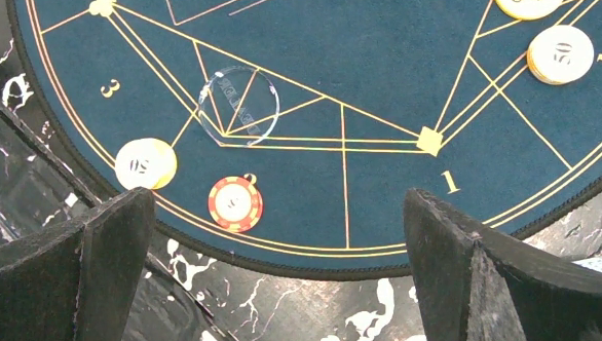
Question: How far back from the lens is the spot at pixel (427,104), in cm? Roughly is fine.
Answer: 33 centimeters

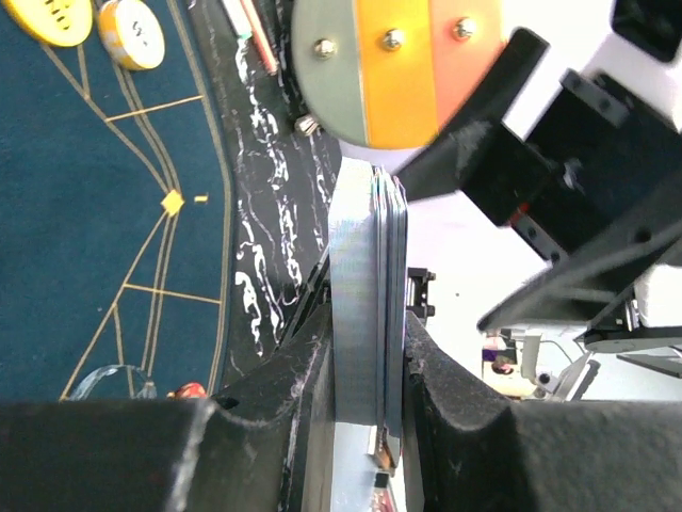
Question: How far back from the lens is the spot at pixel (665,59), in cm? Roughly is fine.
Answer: 21 centimeters

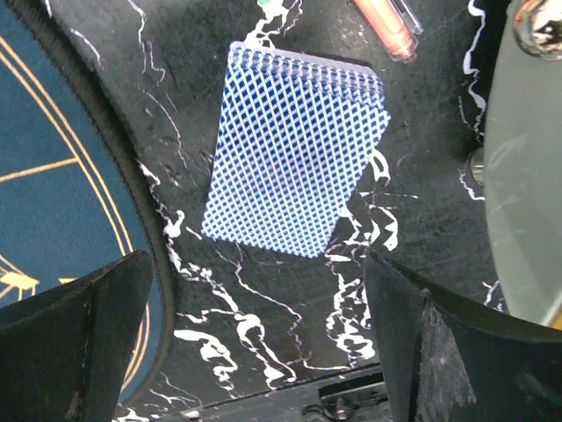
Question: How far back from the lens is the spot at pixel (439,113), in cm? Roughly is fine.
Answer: 18 centimeters

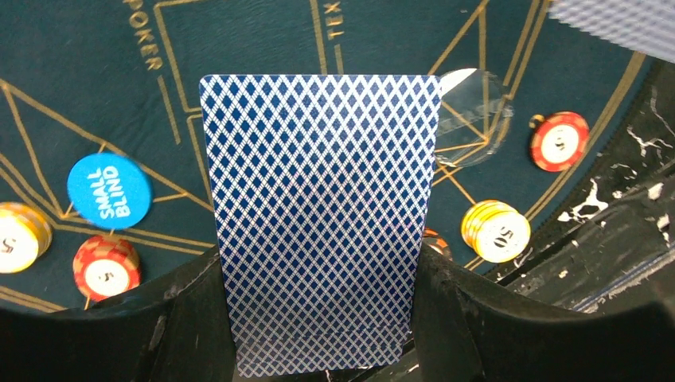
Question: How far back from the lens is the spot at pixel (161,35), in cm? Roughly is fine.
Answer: 19 centimeters

